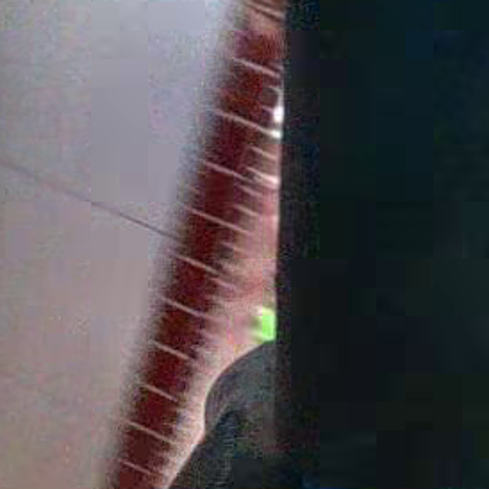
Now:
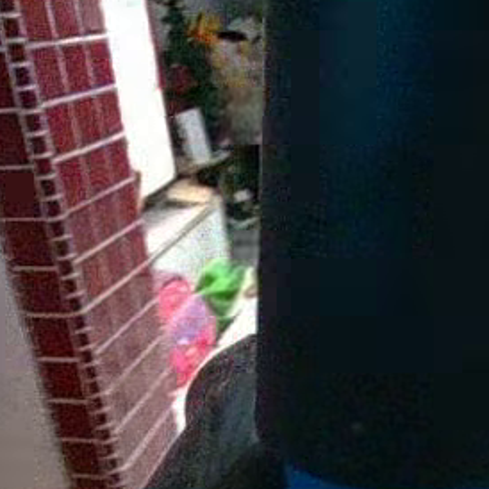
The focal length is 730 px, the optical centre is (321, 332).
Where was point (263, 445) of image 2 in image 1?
on the gripper
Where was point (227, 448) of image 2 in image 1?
on the gripper
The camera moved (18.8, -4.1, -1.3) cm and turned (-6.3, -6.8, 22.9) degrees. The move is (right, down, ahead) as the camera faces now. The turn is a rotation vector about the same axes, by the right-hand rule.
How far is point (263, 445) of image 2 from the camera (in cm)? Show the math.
Match in image 1: it moves with the camera, so can't triangulate
Depth ≈ 6.4 cm
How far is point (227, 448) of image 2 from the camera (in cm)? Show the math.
Match in image 1: it moves with the camera, so can't triangulate
Depth ≈ 6.5 cm
